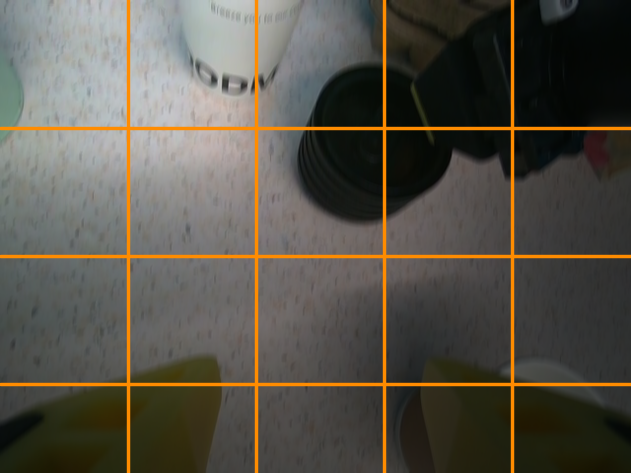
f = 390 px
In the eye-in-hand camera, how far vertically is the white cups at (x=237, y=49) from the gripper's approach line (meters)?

In the gripper frame, the vertical correction needed to align with the white cups at (x=237, y=49) is 0.068 meters up.

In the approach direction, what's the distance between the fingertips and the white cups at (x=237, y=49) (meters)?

The axial distance from the jaws to the white cups at (x=237, y=49) is 0.189 meters.

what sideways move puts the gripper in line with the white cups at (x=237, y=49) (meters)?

Seen from the wrist camera, the white cups at (x=237, y=49) is offset from the fingertips by 0.052 meters left.

